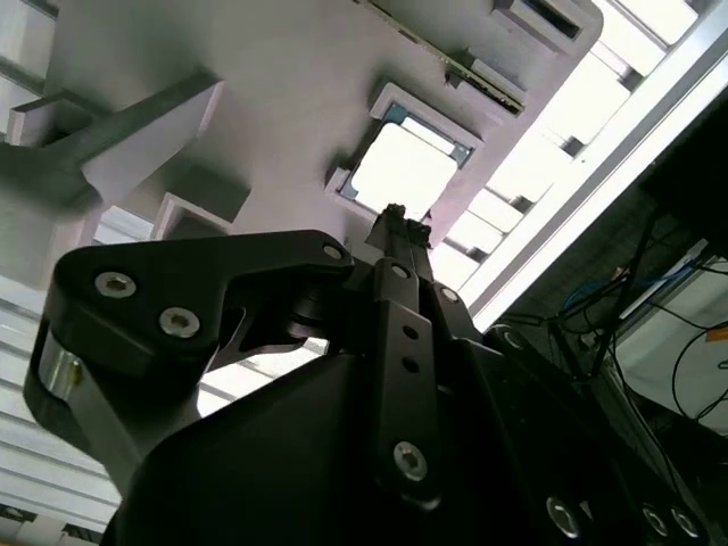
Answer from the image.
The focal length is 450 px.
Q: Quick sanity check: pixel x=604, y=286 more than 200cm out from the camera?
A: No
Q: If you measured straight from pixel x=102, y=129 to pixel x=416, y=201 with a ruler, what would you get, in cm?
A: Around 14.6cm
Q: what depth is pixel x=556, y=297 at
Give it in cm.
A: Around 131.5cm
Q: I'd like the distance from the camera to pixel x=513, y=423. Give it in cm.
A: Around 8.1cm
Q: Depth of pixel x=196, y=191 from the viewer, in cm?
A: Around 22.3cm
